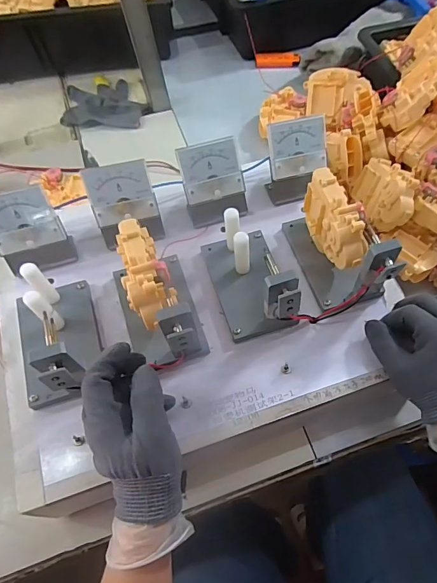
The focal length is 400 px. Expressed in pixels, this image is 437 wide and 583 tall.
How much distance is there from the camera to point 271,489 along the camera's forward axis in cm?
90.9

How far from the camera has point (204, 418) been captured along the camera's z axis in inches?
13.65

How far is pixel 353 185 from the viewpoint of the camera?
503mm

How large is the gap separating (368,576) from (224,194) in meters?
0.484

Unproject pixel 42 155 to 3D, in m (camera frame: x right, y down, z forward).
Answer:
(-0.272, -0.208, 0.700)

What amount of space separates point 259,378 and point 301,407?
0.155 feet

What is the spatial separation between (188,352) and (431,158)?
0.344 metres

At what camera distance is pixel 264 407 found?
348 mm

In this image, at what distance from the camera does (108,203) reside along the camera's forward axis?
43.5 cm

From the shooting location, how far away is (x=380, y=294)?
1.299 ft

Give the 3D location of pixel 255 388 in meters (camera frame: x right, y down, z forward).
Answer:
(0.035, 0.091, 0.358)

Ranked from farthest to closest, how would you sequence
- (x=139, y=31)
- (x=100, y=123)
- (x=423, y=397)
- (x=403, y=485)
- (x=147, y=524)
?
(x=100, y=123) → (x=139, y=31) → (x=403, y=485) → (x=423, y=397) → (x=147, y=524)

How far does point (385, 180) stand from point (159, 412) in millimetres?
349

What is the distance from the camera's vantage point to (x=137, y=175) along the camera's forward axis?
1.410 ft

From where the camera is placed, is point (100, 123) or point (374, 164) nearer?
point (374, 164)

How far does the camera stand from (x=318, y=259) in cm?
42.1

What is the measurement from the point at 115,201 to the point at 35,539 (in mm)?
341

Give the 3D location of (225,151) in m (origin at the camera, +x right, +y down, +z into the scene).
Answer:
(0.011, -0.143, 0.440)

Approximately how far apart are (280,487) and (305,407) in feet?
2.224

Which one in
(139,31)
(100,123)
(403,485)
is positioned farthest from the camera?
(100,123)

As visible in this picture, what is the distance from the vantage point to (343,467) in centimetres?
50.7

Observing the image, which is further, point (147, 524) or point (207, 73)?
point (207, 73)

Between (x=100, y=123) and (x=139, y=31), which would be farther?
(x=100, y=123)
